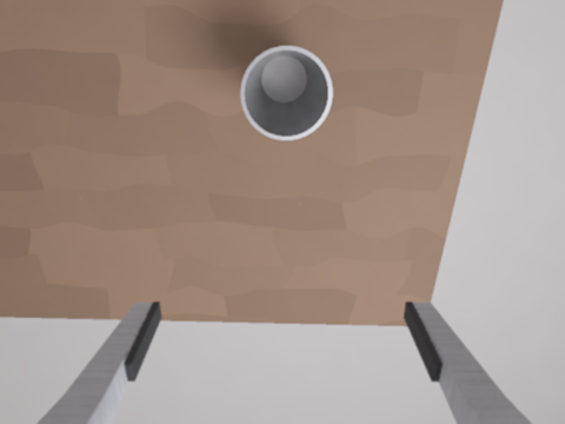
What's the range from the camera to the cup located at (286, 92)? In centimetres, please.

42.0

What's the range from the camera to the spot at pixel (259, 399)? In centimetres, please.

176.5

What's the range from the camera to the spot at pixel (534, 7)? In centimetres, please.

112.1

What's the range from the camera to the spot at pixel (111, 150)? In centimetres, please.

44.7

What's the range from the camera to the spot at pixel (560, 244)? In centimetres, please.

144.8

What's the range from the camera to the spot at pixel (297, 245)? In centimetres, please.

50.3

